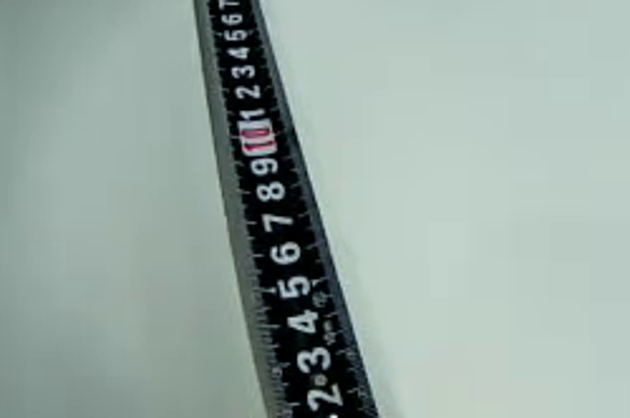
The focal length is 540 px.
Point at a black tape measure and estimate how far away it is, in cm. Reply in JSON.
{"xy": [303, 346], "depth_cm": 12.6}
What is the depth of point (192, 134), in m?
0.179
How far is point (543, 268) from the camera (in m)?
0.148
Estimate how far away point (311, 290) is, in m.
0.135
